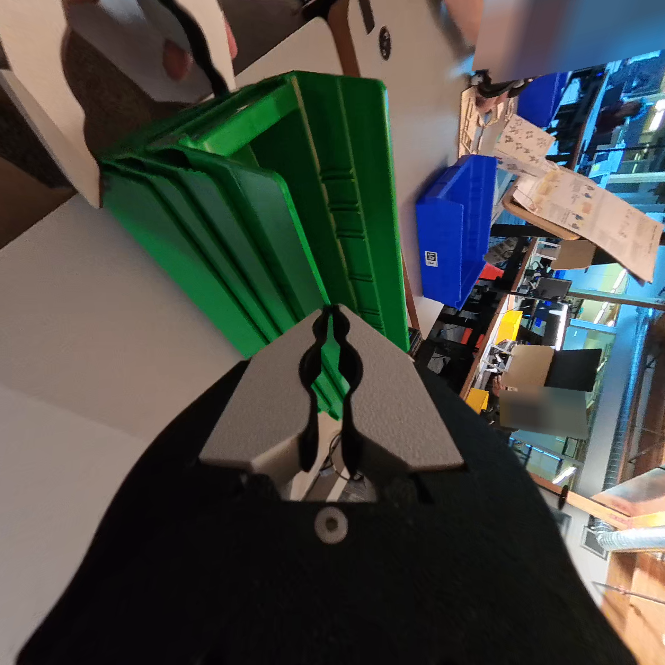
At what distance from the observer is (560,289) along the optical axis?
2.870m

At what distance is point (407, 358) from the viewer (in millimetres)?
96

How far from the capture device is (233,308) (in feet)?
0.677

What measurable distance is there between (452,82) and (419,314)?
20.30 inches

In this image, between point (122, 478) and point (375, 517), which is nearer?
point (375, 517)

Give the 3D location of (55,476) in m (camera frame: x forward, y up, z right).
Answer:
(0.247, -0.128, -0.245)

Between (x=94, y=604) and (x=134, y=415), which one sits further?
(x=134, y=415)

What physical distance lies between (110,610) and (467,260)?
939 millimetres

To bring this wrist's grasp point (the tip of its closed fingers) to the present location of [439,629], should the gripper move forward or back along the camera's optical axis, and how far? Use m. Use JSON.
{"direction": "back", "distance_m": 0.114}

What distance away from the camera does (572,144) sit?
3152 mm

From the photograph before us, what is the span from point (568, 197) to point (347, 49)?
0.868 metres

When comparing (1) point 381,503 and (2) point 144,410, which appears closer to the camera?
(1) point 381,503

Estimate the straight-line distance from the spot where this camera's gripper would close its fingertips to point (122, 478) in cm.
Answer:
30.9

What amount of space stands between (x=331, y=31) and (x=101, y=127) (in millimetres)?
316

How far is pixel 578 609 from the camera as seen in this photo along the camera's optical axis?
0.043m

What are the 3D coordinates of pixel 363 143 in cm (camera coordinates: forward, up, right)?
(17.2, 11.6, 1.9)

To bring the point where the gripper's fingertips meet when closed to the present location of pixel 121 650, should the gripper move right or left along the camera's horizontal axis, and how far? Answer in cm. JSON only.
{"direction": "left", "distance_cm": 2.8}

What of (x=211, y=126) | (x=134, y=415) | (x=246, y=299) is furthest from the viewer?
(x=134, y=415)

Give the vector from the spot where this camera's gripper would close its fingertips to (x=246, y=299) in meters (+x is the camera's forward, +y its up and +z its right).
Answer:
(0.034, 0.008, -0.057)

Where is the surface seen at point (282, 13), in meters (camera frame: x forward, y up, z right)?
(0.389, 0.444, -0.070)

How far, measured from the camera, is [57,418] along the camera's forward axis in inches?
9.33

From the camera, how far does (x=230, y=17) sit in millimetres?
393

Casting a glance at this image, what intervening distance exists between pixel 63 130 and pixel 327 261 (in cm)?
18.0

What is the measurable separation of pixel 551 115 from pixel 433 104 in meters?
0.736

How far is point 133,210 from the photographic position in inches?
7.05

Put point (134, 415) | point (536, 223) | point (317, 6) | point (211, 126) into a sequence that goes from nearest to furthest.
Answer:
1. point (211, 126)
2. point (134, 415)
3. point (317, 6)
4. point (536, 223)

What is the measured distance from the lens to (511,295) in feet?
6.815
